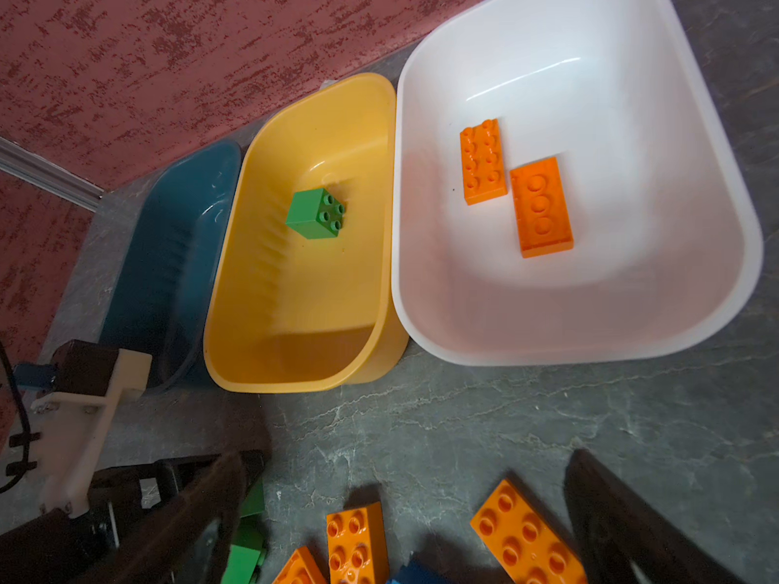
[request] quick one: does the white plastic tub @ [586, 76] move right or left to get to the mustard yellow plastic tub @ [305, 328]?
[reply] left
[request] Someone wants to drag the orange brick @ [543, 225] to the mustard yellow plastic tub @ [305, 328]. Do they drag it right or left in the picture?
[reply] left
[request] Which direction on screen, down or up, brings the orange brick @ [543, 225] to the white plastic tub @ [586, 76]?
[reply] up
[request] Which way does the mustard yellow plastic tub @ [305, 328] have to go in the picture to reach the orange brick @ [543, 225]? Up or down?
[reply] up
